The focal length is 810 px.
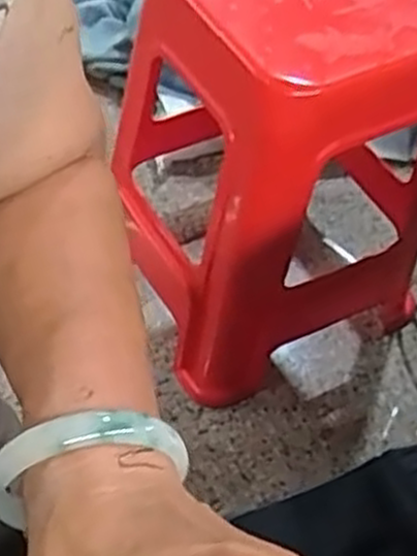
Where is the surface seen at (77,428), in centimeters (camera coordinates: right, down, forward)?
(-4.2, 4.8, 25.4)

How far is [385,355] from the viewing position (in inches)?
52.53

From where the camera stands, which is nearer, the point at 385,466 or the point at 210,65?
the point at 385,466

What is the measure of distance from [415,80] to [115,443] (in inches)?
33.98

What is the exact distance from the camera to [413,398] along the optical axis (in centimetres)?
127.7

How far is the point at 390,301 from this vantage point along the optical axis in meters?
1.333

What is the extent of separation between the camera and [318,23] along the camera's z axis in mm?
990

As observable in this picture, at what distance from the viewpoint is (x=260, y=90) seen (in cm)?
93.2

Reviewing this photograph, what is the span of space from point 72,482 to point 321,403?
1.043m

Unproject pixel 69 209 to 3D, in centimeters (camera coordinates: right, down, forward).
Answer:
(-5.9, -2.8, 34.8)

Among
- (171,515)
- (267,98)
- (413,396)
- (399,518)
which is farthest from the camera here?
(413,396)

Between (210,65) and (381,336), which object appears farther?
(381,336)

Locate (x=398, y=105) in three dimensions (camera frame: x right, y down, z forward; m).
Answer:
(0.223, -0.199, 1.030)

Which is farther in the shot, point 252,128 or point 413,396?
point 413,396

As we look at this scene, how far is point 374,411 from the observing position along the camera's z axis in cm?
125.1

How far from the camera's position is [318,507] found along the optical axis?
32.4 cm

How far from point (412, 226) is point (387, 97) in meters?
0.302

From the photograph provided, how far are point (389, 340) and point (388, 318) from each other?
0.042 meters

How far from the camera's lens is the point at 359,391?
1267mm

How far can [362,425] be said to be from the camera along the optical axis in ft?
4.019

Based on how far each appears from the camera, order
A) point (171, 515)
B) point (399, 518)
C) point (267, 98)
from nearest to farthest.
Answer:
point (171, 515) < point (399, 518) < point (267, 98)

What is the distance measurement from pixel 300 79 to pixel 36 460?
0.738 metres

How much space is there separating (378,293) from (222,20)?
53.7 cm
